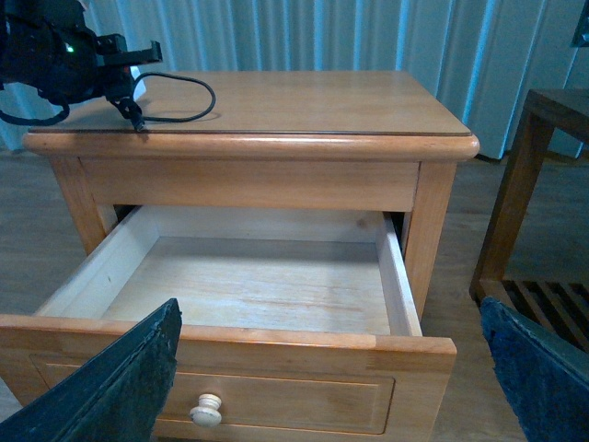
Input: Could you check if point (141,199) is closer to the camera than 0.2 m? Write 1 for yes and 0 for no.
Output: 0
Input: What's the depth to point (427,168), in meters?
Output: 0.375 m
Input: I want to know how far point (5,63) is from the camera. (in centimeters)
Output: 27.1 cm
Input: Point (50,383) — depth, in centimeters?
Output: 31.2 cm
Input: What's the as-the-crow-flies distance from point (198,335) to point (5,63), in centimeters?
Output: 24.8 cm
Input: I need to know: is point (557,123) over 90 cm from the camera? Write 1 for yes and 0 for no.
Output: 0
